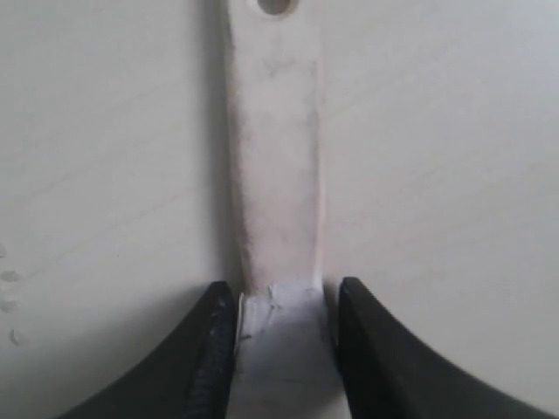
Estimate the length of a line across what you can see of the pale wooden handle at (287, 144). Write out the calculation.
True size ≈ 2.3 cm
Endpoints: (232, 147), (318, 143)
Size in pixels = √((318 − 232)² + (147 − 143)²) = 86 px
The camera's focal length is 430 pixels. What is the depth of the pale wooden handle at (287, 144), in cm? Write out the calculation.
Depth = focal length × true size / size in pixels = 430 × 2.3 / 86 = 11.5 cm
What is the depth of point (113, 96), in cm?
11.9
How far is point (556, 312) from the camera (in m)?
0.131
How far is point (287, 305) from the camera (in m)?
0.101
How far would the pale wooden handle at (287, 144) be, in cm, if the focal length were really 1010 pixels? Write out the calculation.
Depth = focal length × true size / size in pixels = 1010 × 2.3 / 86 = 27.0 cm
